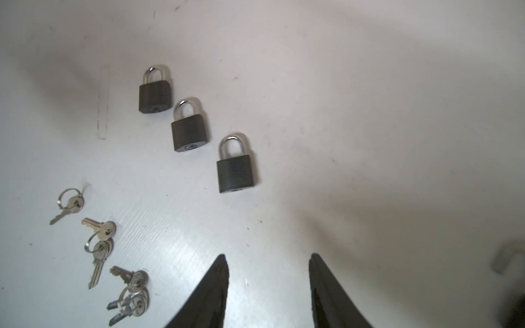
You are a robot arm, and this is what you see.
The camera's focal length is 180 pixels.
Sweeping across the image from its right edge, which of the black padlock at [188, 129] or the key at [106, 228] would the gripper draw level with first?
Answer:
the black padlock
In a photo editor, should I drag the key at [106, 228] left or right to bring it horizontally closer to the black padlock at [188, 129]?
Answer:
right
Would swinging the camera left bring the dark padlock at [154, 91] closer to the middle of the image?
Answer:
yes
